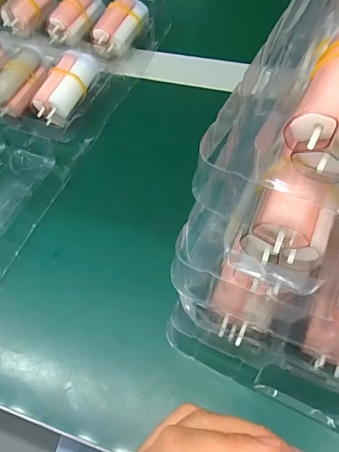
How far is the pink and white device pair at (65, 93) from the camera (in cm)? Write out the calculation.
Endpoints: (89, 55), (46, 124)
Real span ~ 7.0 cm
Span in pixels = sqrt((89 - 46)**2 + (124 - 55)**2) = 81 px
Focal length ~ 400 px
Distance from the camera = focal length * real span / span in pixels = 400 * 7.0 / 81 = 34.6 cm
